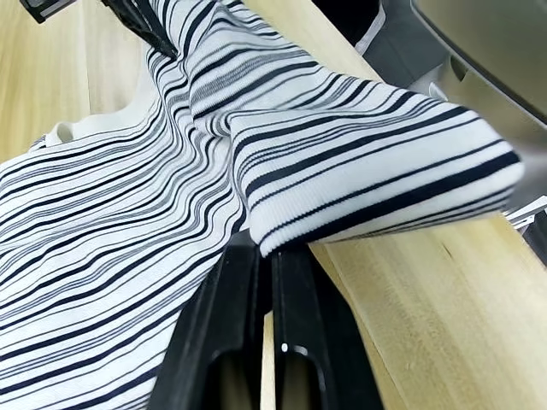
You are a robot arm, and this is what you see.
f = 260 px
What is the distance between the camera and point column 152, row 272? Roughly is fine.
It's 15 centimeters away.

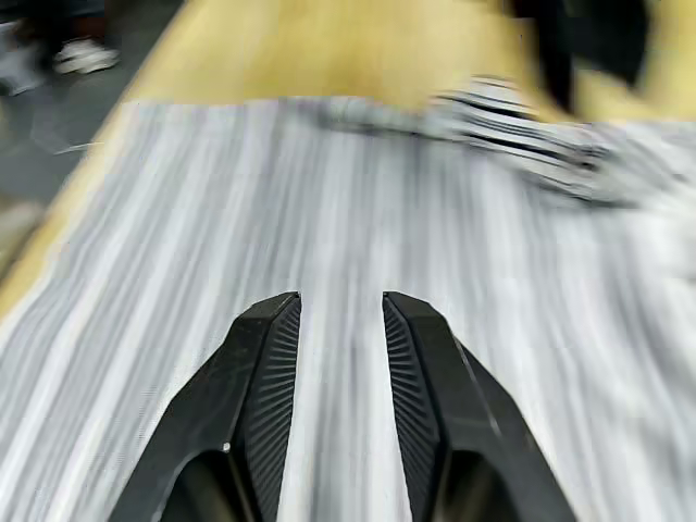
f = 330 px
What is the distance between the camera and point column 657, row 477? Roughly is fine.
It's 13 centimeters away.

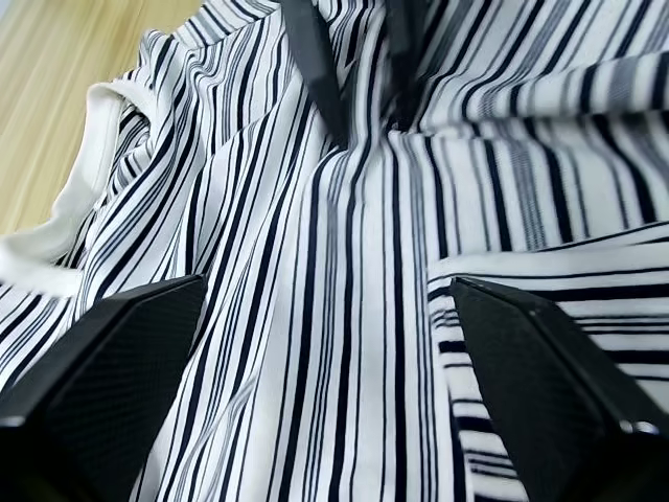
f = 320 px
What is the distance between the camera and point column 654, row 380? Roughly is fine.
It's 8 centimeters away.

